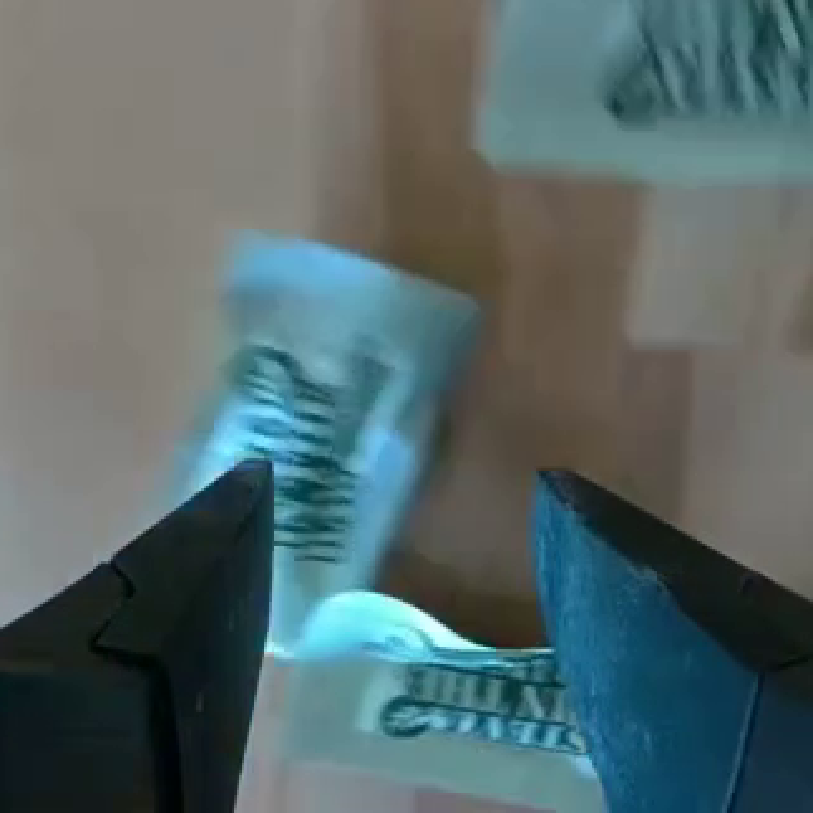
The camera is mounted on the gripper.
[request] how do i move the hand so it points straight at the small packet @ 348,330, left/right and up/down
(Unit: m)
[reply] left: 0.009m, up: 0.021m
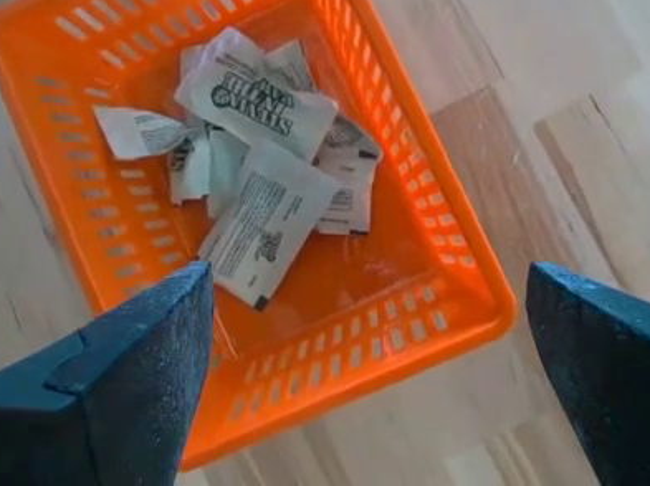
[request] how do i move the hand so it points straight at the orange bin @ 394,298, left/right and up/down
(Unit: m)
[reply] right: 0.014m, down: 0.053m
